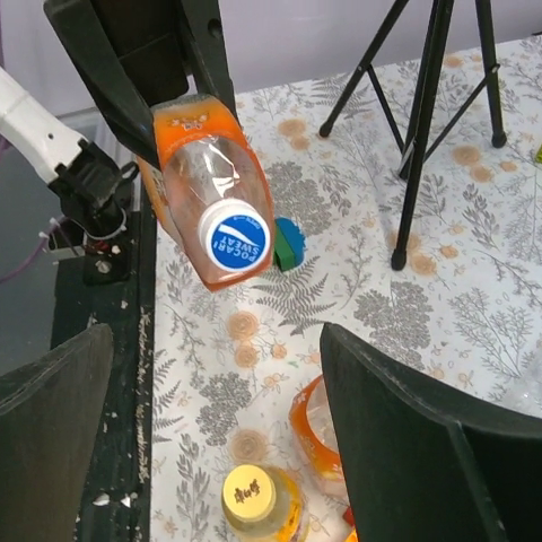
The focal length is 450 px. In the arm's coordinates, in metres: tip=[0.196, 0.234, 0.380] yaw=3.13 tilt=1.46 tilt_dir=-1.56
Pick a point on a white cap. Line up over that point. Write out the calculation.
White cap: pixel (234, 232)
Spot straight below the gripper: (274, 492)
Offset right in the picture ≈ 0.005 m (measured parallel to the ground, though from here the point appears left of the landing spot)
Offset up in the picture ≈ 0.056 m
Picture right, in the arm's axes = (cos(yaw), sin(yaw)) = (cos(3.13), sin(3.13)) = (-1.000, 0.012)
Picture up, in the arm's axes = (-sin(yaw), cos(yaw)) = (-0.012, -1.000)
Move = offset right × picture right + offset up × picture up = 0.005 × (-1.000, 0.012) + 0.056 × (-0.012, -1.000) = (-0.006, -0.056) m
New position = tip + move = (0.196, 0.234) + (-0.006, -0.056) = (0.190, 0.178) m
Length of the move = √((-0.006)² + (-0.056)²) = 0.056 m
Lined up before the move (within 0.02 m)? 0.056 ≥ 0.02, so no
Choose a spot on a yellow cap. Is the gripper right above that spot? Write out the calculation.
Yellow cap: pixel (248, 488)
Spot straight below the gripper: (274, 492)
Offset right in the picture ≈ -0.005 m
Offset up in the picture ≈ -0.027 m
Picture right, in the arm's axes = (cos(yaw), sin(yaw)) = (cos(3.13), sin(3.13)) = (-1.000, 0.012)
Picture up, in the arm's axes = (-sin(yaw), cos(yaw)) = (-0.012, -1.000)
Move = offset right × picture right + offset up × picture up = -0.005 × (-1.000, 0.012) + (-0.027) × (-0.012, -1.000) = (0.005, 0.027) m
New position = tip + move = (0.196, 0.234) + (0.005, 0.027) = (0.201, 0.261) m
Length of the move = √(0.005² + 0.027²) = 0.027 m
Lined up (within 0.02 m)? 0.027 ≥ 0.02, so no
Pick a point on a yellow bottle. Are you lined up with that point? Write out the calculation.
Yellow bottle: pixel (263, 507)
Spot straight below the gripper: (274, 492)
Offset right in the picture ≈ 0.003 m
Offset up in the picture ≈ -0.037 m
Picture right, in the arm's axes = (cos(yaw), sin(yaw)) = (cos(3.13), sin(3.13)) = (-1.000, 0.012)
Picture up, in the arm's axes = (-sin(yaw), cos(yaw)) = (-0.012, -1.000)
Move = offset right × picture right + offset up × picture up = 0.003 × (-1.000, 0.012) + (-0.037) × (-0.012, -1.000) = (-0.003, 0.037) m
New position = tip + move = (0.196, 0.234) + (-0.003, 0.037) = (0.193, 0.271) m
Length of the move = √((-0.003)² + 0.037²) = 0.037 m
Lined up (within 0.02 m)? 0.037 ≥ 0.02, so no
